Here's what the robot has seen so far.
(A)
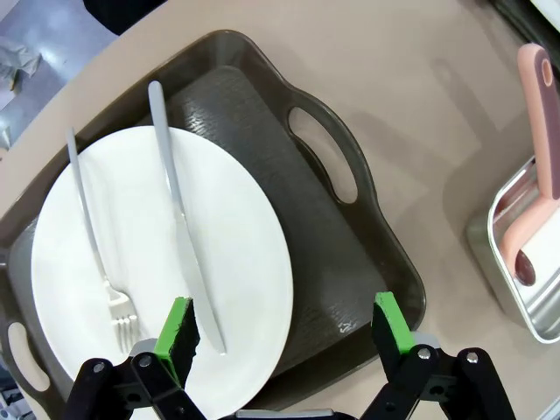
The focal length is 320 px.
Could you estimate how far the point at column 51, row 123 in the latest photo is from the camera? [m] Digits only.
0.299
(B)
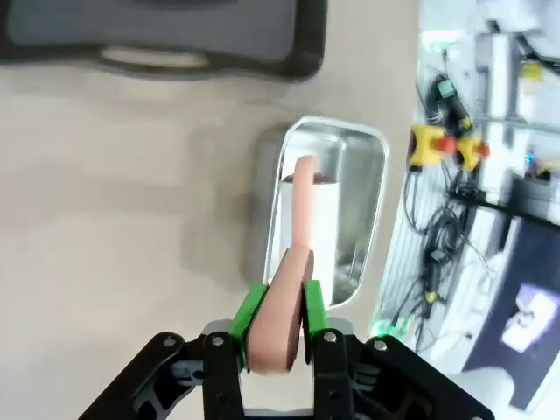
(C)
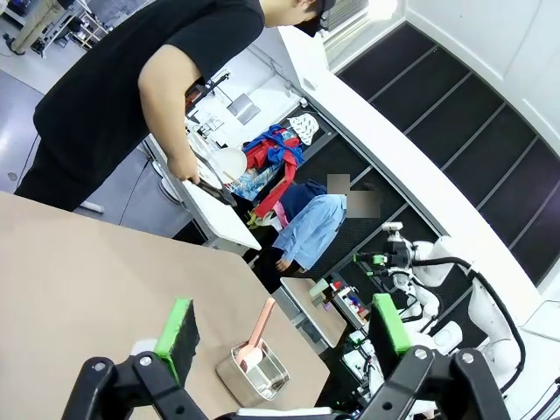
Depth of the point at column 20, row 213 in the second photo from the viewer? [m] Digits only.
0.192
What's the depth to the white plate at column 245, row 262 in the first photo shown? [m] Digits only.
0.233
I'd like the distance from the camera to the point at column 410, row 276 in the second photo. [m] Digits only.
0.776
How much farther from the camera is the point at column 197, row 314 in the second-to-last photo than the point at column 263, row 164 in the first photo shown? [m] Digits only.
0.049
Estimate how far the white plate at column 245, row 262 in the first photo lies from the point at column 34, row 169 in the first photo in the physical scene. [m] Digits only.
0.284
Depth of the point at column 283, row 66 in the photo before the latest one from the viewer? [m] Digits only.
0.266
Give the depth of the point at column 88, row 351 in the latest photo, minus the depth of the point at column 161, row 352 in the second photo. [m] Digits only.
0.245
